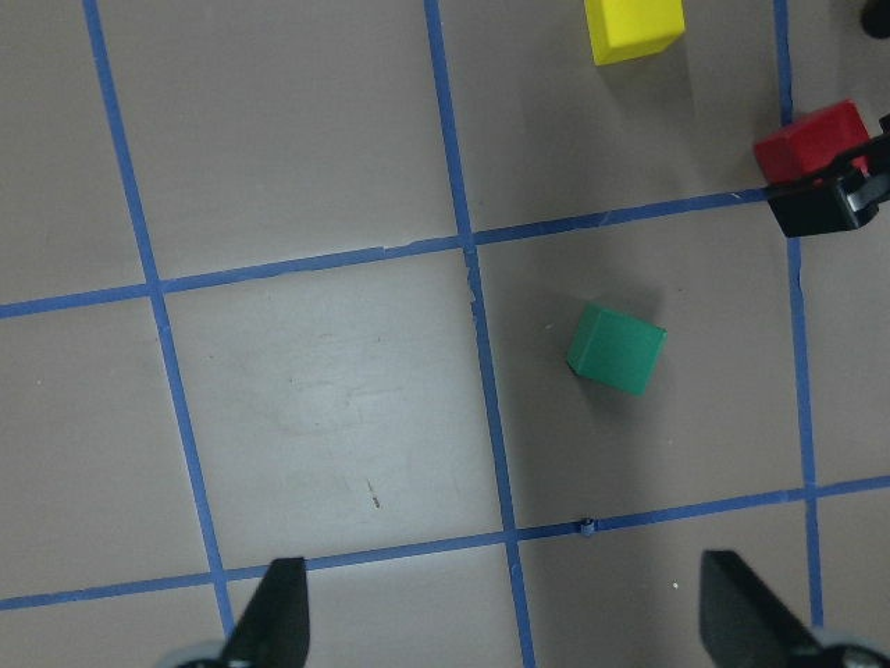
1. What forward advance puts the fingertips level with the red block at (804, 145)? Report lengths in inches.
11 in
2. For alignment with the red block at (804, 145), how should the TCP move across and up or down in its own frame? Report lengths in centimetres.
Right 22 cm, up 15 cm
